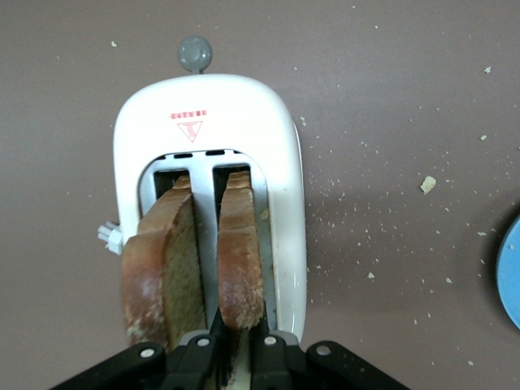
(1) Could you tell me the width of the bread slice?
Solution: Approximately 1.8 cm.
